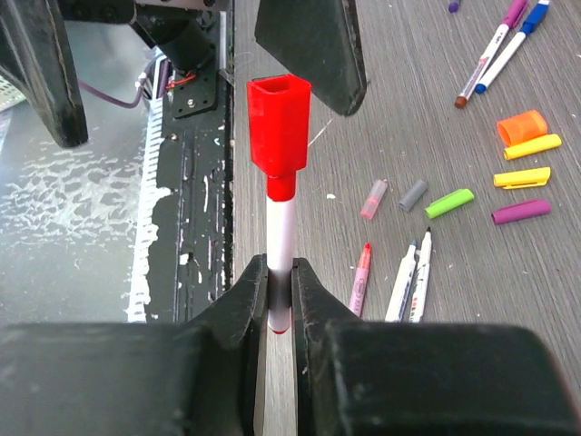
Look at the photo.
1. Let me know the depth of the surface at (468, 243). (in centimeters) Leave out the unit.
31.0
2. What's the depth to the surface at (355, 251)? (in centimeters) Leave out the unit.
34.5
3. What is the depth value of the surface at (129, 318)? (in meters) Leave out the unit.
0.412
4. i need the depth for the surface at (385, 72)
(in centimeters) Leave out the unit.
40.3
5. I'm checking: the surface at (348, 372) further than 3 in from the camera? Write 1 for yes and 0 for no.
0
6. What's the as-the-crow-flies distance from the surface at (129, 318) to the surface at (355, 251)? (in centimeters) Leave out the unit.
27.1
